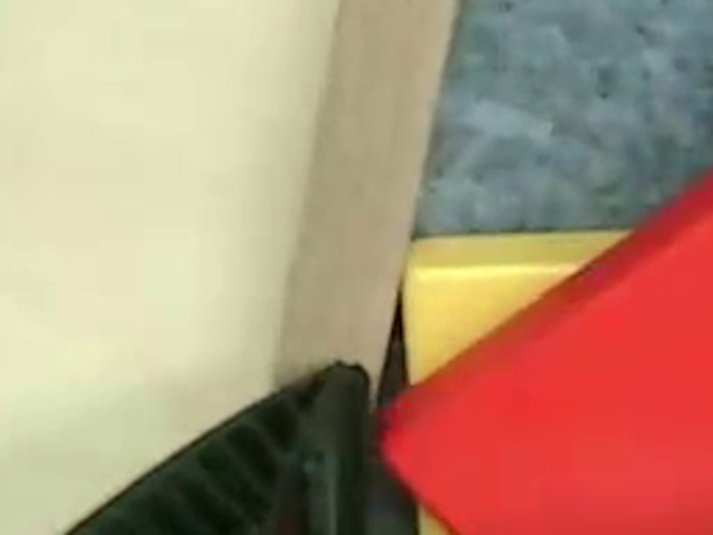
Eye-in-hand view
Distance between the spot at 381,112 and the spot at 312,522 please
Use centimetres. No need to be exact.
approx. 4 cm
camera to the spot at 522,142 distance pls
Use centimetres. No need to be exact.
approx. 12 cm
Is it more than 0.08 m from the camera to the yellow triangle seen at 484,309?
yes
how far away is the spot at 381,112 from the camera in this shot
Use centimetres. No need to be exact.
approx. 11 cm
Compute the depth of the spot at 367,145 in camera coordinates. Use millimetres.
approx. 110 mm
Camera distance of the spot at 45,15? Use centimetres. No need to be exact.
approx. 11 cm
